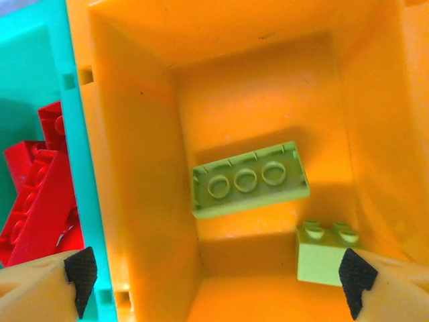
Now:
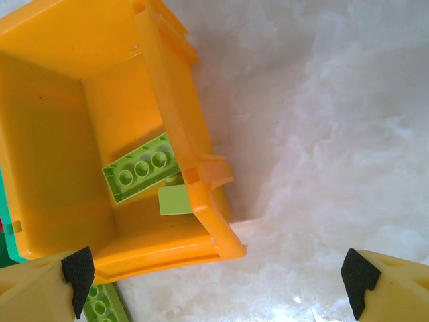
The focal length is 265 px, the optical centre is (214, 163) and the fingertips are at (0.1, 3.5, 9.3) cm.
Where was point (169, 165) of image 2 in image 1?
[287, 184]
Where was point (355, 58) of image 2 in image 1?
out of view
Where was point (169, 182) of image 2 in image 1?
[316, 237]
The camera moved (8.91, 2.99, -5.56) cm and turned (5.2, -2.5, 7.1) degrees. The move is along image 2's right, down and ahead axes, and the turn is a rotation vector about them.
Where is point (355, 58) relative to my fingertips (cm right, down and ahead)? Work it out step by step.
Match in image 1: out of view, so can't triangulate
Estimated depth: about 17.1 cm
Right of the camera: about 9.2 cm
Down from the camera: about -6.9 cm
Offset = (right, down, depth) - fingertips = (9.2, -6.9, 17.1) - (0.1, 3.5, 9.3) = (9.1, -10.4, 7.8) cm
If I closed now, would that point be between the fingertips? no
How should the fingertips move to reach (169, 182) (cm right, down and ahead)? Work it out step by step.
Match in image 1: (316, 237)
Lens distortion: small
Without the rotation = (316, 237) rotated by (-5.2, 2.5, -7.1) degrees = (343, 251)
Disparity in x = 343 - 169 = 174 px
Pixels from centre = 343 - 214 = 129 px
Depth = (focal length * move right - pixels from centre * move ahead) / disparity = (265 * 8.91 - 129 * (-5.56)) / 174 = (2361.15 - (-717.24)) / 174 = 3078.39 / 174 = 17.7 cm
Right of the camera = (x - centre x) * depth / focal length = (169 - 214) * 17.7 / 265 = -3.0 cm
Down from the camera = (y - centre y) * depth / focal length = (182 - 163) * 17.7 / 265 = 1.3 cm
Offset = (right, down, depth) - fingertips = (-3.0, 1.3, 17.7) - (0.1, 3.5, 9.3) = (-3.1, -2.2, 8.4) cm
If I closed now, would that point be between the fingertips? no
